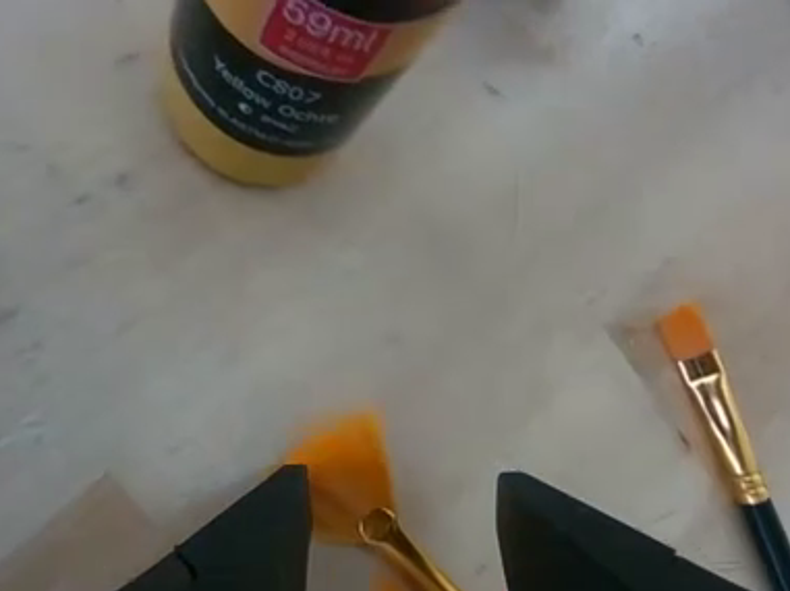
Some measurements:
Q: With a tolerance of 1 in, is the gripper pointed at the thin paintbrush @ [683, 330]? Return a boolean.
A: false
